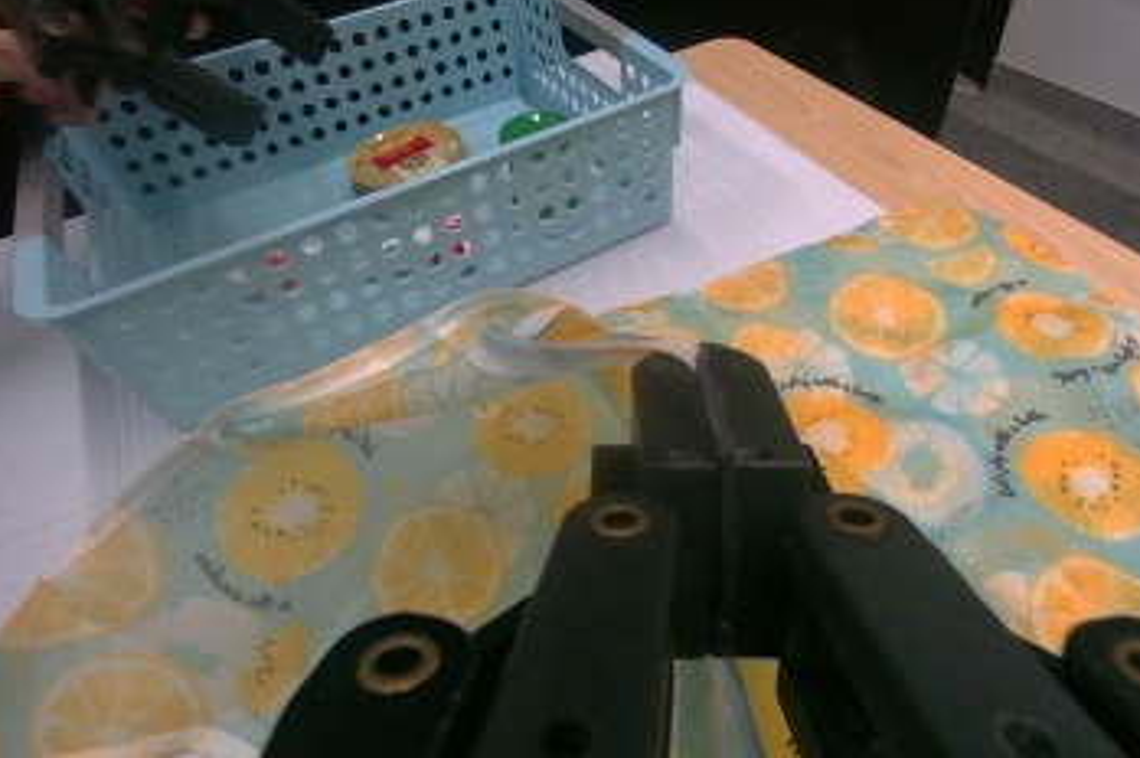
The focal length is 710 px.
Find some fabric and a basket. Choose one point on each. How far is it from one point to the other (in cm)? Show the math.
Fabric: pixel (1105, 475), depth ≈ 26.0 cm
Basket: pixel (240, 272), depth ≈ 28.0 cm
Gap across the image ≈ 33.9 cm
Depth gap = 28.0 - 26.0 = 2.0 cm
Distance = √(gap across the image² + depth gap²) = √(33.9² + 2.0²) = 34.0 cm
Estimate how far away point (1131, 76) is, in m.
1.413
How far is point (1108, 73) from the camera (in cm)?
144.6
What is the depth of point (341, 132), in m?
0.461
